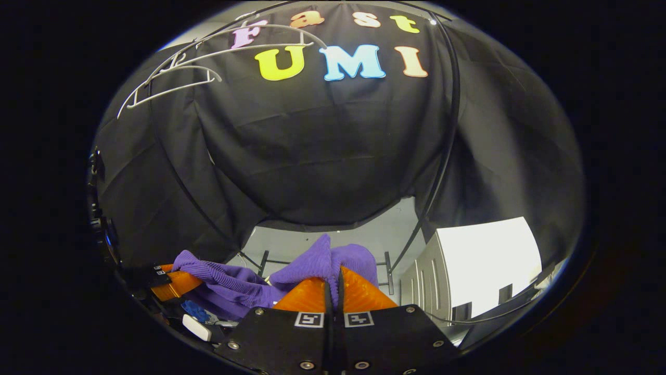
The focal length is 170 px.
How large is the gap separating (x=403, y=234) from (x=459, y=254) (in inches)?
28.21

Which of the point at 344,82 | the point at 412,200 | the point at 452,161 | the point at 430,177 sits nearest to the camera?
the point at 344,82

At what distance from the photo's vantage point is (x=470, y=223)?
73.8 cm

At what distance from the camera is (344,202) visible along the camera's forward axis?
3.763 feet

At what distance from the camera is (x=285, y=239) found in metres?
1.11

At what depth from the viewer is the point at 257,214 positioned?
1222 mm

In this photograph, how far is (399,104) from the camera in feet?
2.65

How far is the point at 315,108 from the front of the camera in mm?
837

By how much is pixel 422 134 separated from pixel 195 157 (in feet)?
4.96

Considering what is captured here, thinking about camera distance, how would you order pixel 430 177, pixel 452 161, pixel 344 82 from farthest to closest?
pixel 430 177, pixel 452 161, pixel 344 82

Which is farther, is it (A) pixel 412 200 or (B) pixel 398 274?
(A) pixel 412 200

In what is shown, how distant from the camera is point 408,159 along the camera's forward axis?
1061 millimetres

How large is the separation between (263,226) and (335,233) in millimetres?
574

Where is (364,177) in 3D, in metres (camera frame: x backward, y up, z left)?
(-1.065, 0.105, -0.204)

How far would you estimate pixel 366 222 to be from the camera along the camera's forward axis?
3.853 ft

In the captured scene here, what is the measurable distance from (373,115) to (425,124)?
0.38 meters

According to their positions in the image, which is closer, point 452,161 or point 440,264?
point 440,264

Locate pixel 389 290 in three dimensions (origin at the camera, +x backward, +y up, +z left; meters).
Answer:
(-0.729, -0.615, -0.309)

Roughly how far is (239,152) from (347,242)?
0.99m

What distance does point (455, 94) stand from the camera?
215mm

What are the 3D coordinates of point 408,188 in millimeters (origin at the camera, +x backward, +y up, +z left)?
(-1240, 30, -597)

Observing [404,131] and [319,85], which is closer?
[319,85]

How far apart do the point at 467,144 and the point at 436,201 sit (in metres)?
0.55
